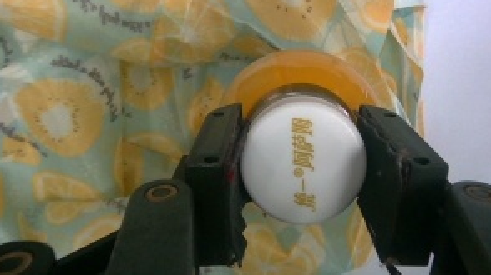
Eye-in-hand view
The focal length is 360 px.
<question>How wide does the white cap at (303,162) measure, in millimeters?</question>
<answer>Roughly 31 millimeters.</answer>
